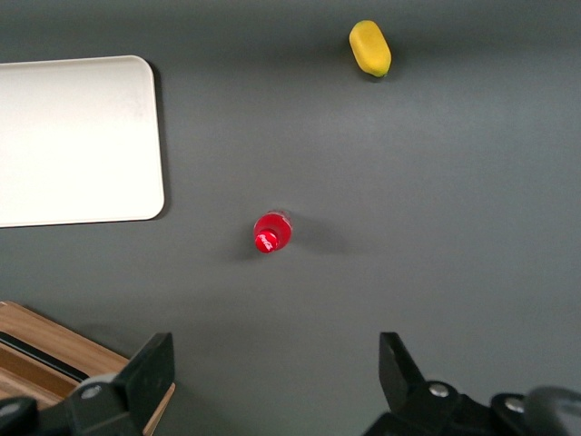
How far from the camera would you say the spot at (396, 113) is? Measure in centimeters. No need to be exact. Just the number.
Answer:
58
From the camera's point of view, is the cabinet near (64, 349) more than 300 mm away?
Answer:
yep
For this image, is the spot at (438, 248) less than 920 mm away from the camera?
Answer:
yep
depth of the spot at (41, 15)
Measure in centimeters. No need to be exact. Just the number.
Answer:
57
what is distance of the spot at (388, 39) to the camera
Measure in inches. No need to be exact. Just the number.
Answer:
22
